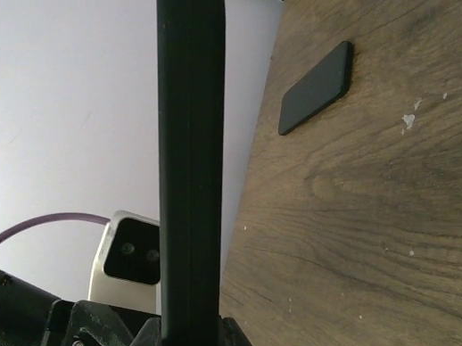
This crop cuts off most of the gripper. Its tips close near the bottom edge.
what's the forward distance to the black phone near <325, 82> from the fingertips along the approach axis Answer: 38.0 centimeters
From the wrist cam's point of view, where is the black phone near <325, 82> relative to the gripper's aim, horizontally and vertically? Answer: 16.5 centimeters right, 3.8 centimeters up
